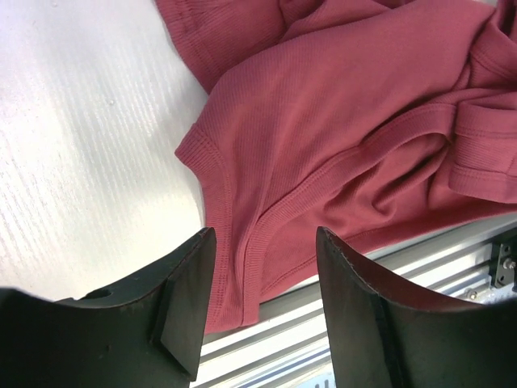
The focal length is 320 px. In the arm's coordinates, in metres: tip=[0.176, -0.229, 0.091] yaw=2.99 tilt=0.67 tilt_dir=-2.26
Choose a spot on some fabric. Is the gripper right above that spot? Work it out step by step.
Fabric: pixel (358, 117)
Going straight down, the gripper lands at: (229, 196)
Error right in the picture ≈ 0.084 m
Error up in the picture ≈ 0.048 m
Picture right, in the arm's axes = (cos(yaw), sin(yaw)) = (cos(2.99), sin(2.99)) = (-0.989, 0.151)
Picture up, in the arm's axes = (-sin(yaw), cos(yaw)) = (-0.151, -0.989)
Move = error right × picture right + error up × picture up = 0.084 × (-0.989, 0.151) + 0.048 × (-0.151, -0.989) = (-0.090, -0.035) m
Goal = tip + move = (0.176, -0.229) + (-0.090, -0.035) = (0.086, -0.264) m
Distance to move = √((-0.090)² + (-0.035)²) = 0.097 m
Lined up (within 0.02 m)? 0.097 ≥ 0.02, so no
